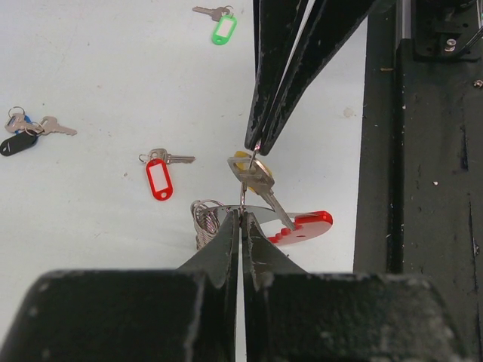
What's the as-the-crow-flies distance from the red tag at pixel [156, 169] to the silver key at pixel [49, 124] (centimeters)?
It's about 16.0 centimeters.

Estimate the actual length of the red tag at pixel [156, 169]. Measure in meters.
About 0.048 meters.

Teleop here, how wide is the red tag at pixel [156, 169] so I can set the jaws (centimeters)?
2.2 centimeters, roughly.

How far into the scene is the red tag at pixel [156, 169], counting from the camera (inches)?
Roughly 12.6 inches from the viewpoint.

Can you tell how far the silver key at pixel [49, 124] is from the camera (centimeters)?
35.9 centimeters from the camera.

